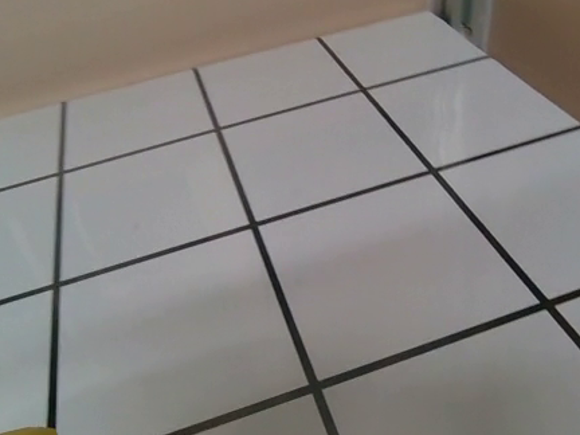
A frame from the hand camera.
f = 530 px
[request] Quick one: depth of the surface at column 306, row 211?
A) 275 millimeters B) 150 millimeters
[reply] A)
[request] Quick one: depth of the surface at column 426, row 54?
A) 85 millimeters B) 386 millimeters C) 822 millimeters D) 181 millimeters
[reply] B)
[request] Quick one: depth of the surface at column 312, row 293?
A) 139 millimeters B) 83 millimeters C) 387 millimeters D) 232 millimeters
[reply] D)
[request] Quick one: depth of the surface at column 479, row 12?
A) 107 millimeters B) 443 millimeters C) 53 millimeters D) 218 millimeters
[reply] B)
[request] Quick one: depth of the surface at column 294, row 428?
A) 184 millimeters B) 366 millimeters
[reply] A)
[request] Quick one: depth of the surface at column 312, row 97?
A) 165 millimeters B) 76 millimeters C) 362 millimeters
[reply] C)
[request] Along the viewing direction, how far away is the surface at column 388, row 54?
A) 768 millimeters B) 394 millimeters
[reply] B)
